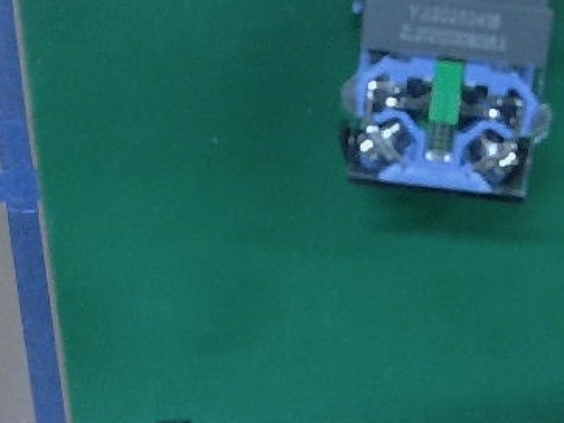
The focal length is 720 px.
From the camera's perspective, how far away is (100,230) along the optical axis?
0.16 metres

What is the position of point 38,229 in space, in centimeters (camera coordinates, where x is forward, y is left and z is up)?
(23.8, 7.7, -0.5)

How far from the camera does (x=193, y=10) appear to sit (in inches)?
5.81

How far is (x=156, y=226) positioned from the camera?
0.16 m

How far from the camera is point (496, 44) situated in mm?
118

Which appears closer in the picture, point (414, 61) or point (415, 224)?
point (414, 61)

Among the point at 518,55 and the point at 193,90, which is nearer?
the point at 518,55

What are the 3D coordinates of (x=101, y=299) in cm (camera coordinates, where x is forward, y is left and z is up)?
(16.2, 3.9, -1.9)

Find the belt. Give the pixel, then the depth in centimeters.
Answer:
[213, 268], 15.8 centimeters

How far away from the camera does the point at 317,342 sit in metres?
0.16

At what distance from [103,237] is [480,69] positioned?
87mm

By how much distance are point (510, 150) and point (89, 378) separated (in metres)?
0.10

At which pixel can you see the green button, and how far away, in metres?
(446, 64), 0.120 metres

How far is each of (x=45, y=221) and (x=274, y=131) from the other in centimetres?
5.3

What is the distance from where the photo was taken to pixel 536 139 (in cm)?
12.5

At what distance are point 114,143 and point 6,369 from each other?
127 millimetres

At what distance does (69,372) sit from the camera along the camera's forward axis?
6.54 inches

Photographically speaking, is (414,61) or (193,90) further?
(193,90)

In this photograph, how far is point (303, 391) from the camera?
16.1cm
